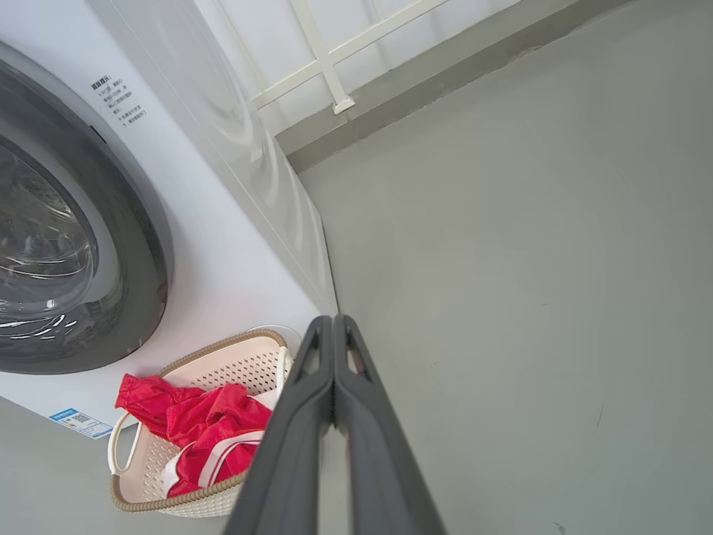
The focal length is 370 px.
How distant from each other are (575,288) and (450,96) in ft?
2.862

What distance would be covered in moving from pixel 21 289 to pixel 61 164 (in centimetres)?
31.2

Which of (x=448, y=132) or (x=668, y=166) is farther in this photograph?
(x=448, y=132)

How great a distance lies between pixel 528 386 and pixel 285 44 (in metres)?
1.247

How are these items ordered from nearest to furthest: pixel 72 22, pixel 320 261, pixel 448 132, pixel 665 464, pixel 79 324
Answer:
pixel 72 22, pixel 665 464, pixel 79 324, pixel 320 261, pixel 448 132

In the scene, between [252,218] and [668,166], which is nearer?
[252,218]

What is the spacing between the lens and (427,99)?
1244mm

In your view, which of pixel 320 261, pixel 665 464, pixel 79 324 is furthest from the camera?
pixel 320 261

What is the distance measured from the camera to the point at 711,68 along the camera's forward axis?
0.809 meters

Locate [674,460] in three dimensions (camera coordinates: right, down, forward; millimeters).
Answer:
(331, 200, 384)

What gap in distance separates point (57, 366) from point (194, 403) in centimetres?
22.1

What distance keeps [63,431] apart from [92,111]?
0.893m

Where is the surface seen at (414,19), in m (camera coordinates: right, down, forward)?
(0.178, -0.787, 1.239)

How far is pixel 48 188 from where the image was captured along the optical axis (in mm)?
411

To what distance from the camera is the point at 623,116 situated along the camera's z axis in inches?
32.13

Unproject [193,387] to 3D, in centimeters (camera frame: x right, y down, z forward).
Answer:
(-29.7, 21.8, 62.5)

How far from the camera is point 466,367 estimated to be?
554 mm

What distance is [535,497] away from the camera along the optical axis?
407mm

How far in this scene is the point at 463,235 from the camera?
756mm

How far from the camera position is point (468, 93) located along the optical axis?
1207 mm

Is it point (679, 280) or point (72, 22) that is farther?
point (679, 280)

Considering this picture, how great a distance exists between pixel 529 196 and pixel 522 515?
0.567 metres

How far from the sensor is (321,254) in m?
0.806
